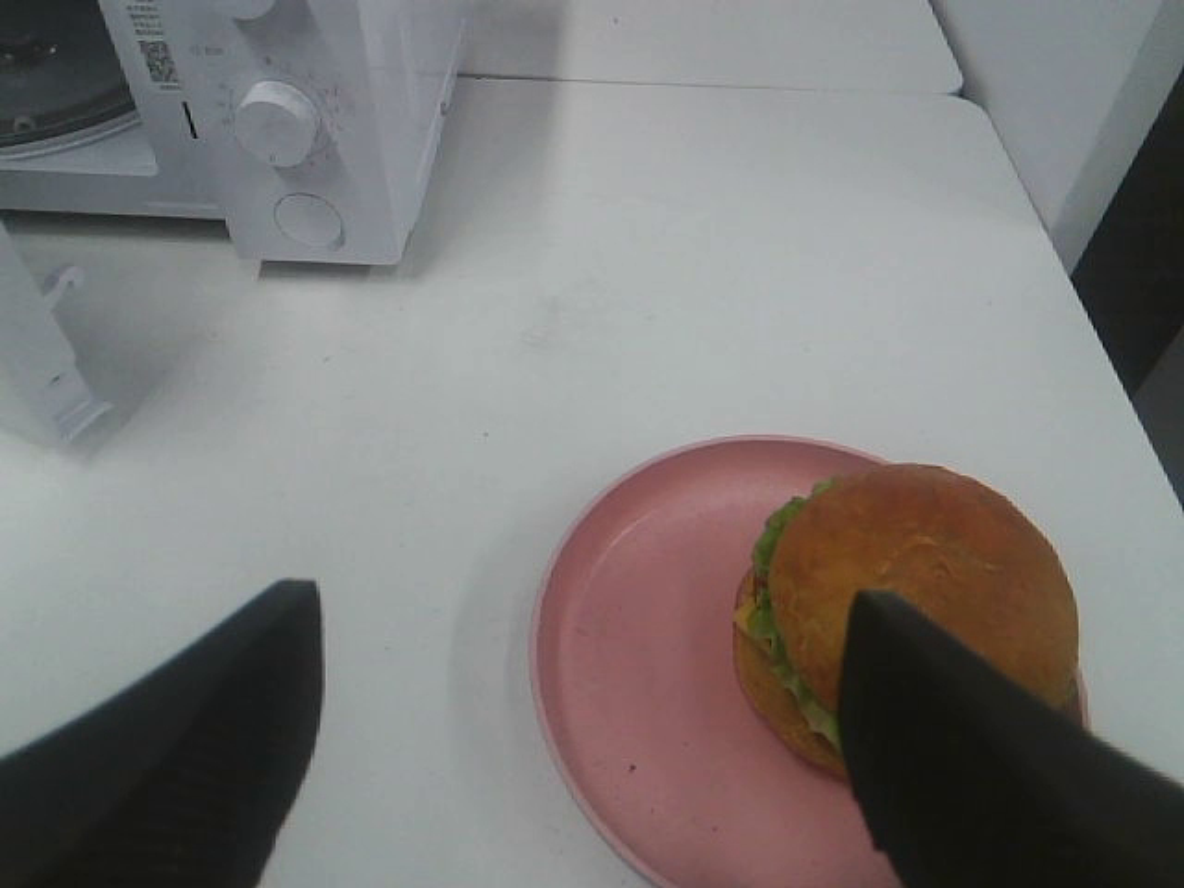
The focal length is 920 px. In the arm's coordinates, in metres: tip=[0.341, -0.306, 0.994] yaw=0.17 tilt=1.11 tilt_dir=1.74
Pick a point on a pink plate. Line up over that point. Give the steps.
Pink plate: at (639, 628)
Spot straight below the gripper: below the image
Gap right in the image ≈ 0.025 m
Gap up in the image ≈ 0.138 m
Image right, in the arm's axes = (cos(yaw), sin(yaw)) = (cos(0.17), sin(0.17)) = (0.986, 0.169)
Image up, in the arm's axes = (-sin(yaw), cos(yaw)) = (-0.169, 0.986)
Move = gap right * image right + gap up * image up = 0.025 * (0.986, 0.169) + 0.138 * (-0.169, 0.986) = (0.001, 0.140) m
Target = tip + move = (0.341, -0.306) + (0.001, 0.140) = (0.342, -0.166) m
Distance to move = sqrt(0.001^2 + 0.140^2) = 0.140 m
Already lined up (within 0.02 m)? 0.140 >= 0.02, so no
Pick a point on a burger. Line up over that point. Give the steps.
Burger: at (940, 541)
Spot straight below the gripper: below the image
Gap right in the image ≈ 0.117 m
Gap up in the image ≈ 0.115 m
Image right, in the arm's axes = (cos(yaw), sin(yaw)) = (cos(0.17), sin(0.17)) = (0.986, 0.169)
Image up, in the arm's axes = (-sin(yaw), cos(yaw)) = (-0.169, 0.986)
Move = gap right * image right + gap up * image up = 0.117 * (0.986, 0.169) + 0.115 * (-0.169, 0.986) = (0.096, 0.133) m
Target = tip + move = (0.341, -0.306) + (0.096, 0.133) = (0.437, -0.173) m
Distance to move = sqrt(0.096^2 + 0.133^2) = 0.164 m
Already lined up (within 0.02 m)? 0.164 >= 0.02, so no
